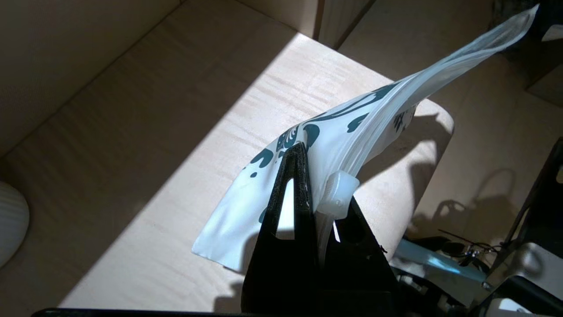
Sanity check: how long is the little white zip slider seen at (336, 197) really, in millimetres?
about 14 millimetres
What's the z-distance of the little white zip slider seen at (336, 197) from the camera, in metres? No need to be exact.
about 0.08 metres
